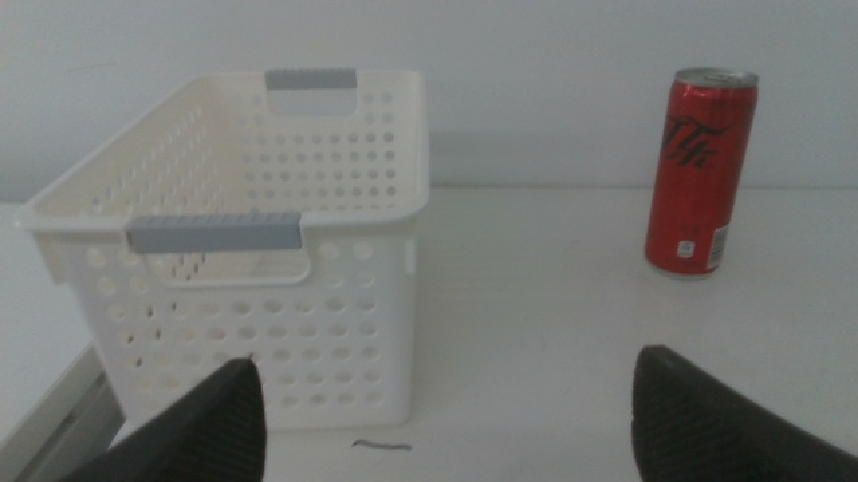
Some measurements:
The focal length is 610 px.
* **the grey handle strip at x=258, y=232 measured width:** 0.016 meters
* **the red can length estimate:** 0.147 meters
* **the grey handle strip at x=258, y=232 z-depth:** 0.263 meters
